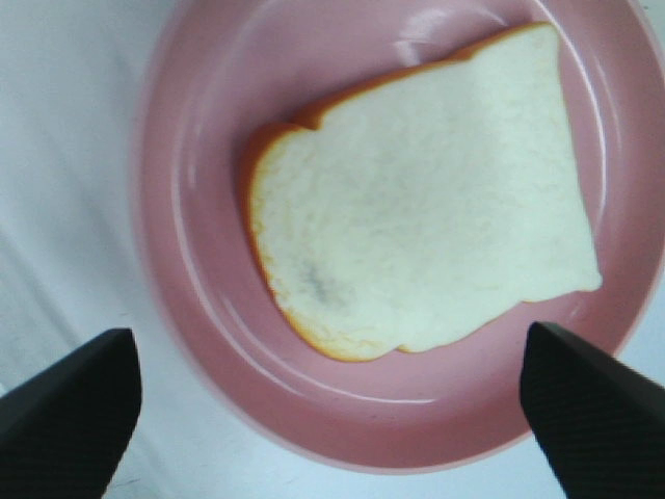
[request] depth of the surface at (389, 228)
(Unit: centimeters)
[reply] Roughly 18.0 centimeters.
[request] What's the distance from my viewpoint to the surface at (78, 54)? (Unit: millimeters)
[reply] Roughly 170 millimeters.
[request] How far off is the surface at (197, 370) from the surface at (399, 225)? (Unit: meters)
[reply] Roughly 0.086 meters.
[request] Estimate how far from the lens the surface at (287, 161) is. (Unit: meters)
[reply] Roughly 0.169 meters.
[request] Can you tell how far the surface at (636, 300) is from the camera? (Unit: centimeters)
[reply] Roughly 21.4 centimeters.
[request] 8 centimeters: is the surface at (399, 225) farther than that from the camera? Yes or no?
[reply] Yes.
